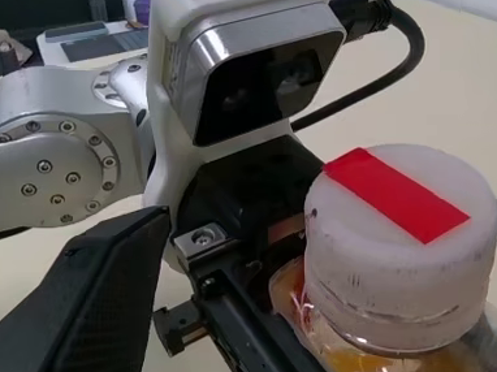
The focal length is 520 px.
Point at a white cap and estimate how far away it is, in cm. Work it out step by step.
Position in the image: (400, 295)
Edge pixels: (308, 246), (495, 250)
Apparent size = sqrt((495 - 308)**2 + (250 - 246)**2) = 187 px
Physical size ~ 4.0 cm
Depth = focal length * physical size / apparent size = 520 * 4.0 / 187 = 11.1 cm
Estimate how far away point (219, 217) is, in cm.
16.2
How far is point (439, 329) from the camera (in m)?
0.11
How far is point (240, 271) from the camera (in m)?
0.15
